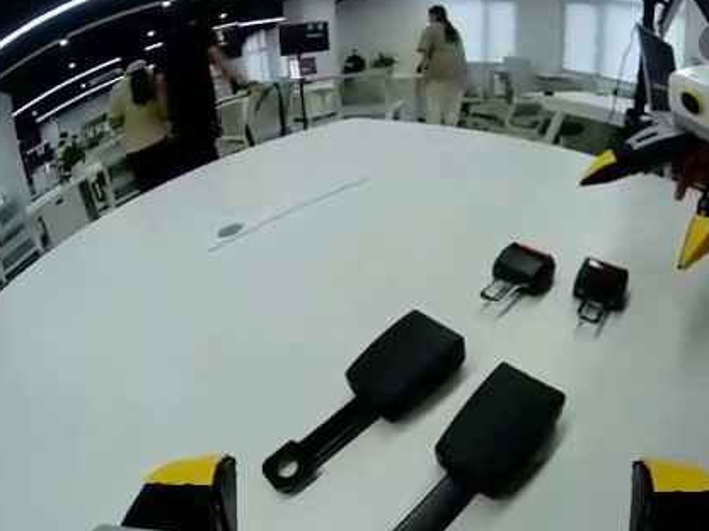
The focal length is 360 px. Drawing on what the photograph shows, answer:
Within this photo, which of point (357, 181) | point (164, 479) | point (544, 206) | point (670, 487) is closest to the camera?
point (670, 487)

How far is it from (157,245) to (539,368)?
0.551 meters

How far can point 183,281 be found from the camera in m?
0.416

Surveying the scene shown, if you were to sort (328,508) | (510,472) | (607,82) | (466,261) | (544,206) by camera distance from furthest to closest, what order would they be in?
(607,82)
(544,206)
(466,261)
(328,508)
(510,472)

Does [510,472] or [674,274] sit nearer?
[510,472]

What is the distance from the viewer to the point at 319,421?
0.230 m

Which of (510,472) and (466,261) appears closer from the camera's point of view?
(510,472)

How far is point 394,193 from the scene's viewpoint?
535mm

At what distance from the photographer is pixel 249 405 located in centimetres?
25.0

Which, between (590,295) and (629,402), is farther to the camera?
(590,295)

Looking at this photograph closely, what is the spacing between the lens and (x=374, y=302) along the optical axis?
327mm

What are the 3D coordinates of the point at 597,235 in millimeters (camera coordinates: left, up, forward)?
(-294, 41, 369)

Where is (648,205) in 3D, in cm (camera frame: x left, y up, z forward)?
(-45.6, 10.7, 42.6)

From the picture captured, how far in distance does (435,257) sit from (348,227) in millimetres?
133

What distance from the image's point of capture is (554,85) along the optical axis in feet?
9.658

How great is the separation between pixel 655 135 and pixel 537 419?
11.23 inches

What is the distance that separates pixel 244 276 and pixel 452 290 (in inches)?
9.05

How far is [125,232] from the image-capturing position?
61.5 centimetres

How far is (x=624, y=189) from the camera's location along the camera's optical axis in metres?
0.478

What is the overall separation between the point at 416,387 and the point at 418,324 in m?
0.049

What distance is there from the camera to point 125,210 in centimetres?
74.8

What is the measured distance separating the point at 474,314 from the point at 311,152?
63.8 centimetres

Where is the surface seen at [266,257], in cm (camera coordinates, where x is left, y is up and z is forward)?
(10.6, 1.0, 42.7)
